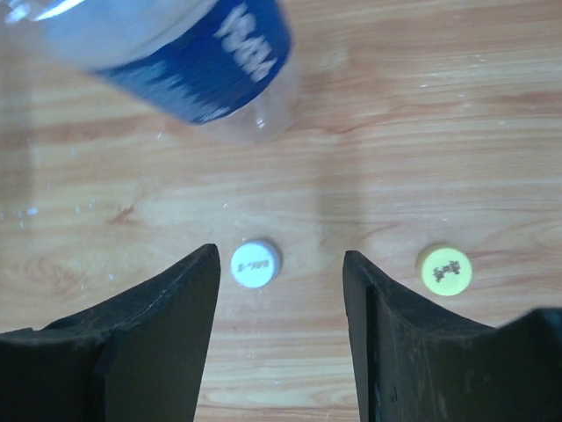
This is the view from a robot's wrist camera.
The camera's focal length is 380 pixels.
Please report the left/right offset of the white cap near x=255, y=259 from the gripper. -> 19 mm left
What distance along the pointing axis separates the jaws from the white cap near x=255, y=259? -> 46 mm
remaining end effector advance to the label near x=206, y=74? -> 44 mm
The gripper must shift which way to line up with the label near x=206, y=74, left or right? -> Left
